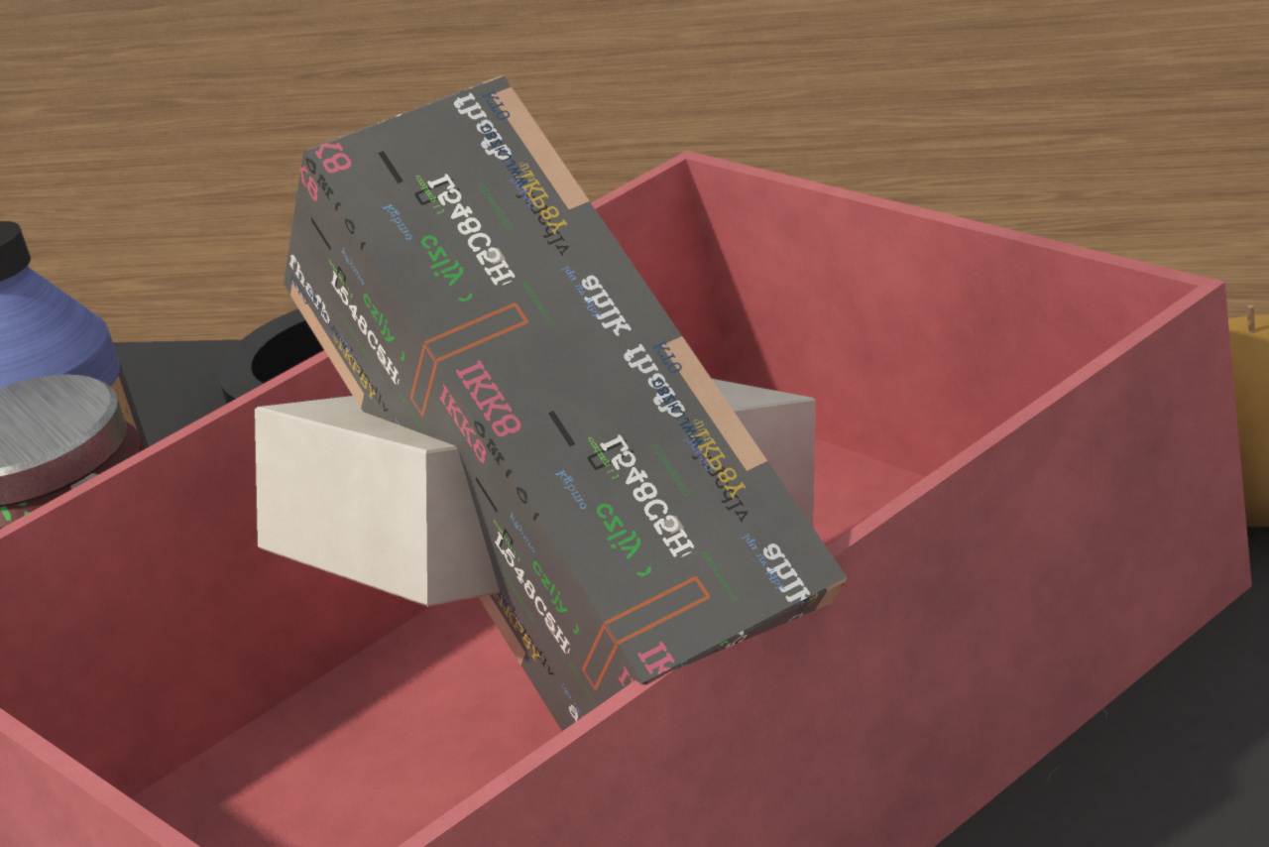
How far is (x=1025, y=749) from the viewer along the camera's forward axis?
2.554 ft

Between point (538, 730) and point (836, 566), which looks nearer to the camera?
point (836, 566)

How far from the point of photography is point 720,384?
81.9 cm

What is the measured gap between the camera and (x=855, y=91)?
2.950 m

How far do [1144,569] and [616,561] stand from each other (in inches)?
8.50

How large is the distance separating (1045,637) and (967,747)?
0.147 ft

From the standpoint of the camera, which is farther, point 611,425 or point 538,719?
point 538,719

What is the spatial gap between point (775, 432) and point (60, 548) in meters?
0.245

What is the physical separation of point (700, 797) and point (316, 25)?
9.945ft

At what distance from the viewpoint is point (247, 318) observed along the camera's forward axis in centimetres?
272.2

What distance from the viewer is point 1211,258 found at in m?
2.392

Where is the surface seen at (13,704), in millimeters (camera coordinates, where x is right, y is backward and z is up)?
(-211, -820, -95)

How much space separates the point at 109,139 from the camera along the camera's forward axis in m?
3.332

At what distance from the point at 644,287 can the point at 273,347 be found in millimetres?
445

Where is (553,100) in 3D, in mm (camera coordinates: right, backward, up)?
(-104, -3125, 417)

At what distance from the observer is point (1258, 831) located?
2.411ft

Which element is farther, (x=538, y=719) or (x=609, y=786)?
(x=538, y=719)

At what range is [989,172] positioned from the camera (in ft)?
8.763

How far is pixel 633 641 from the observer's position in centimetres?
66.0

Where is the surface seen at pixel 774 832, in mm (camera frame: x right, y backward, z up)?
(41, -704, -119)

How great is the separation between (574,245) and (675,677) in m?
0.139
